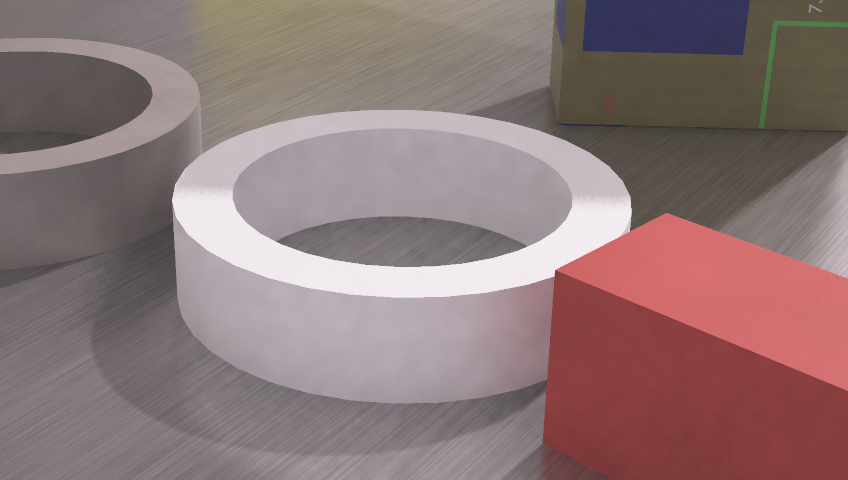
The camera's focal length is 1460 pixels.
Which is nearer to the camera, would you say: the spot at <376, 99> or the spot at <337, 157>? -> The spot at <337, 157>.
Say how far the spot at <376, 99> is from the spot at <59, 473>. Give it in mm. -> 207mm.
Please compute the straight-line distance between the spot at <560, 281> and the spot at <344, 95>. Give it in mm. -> 200mm.
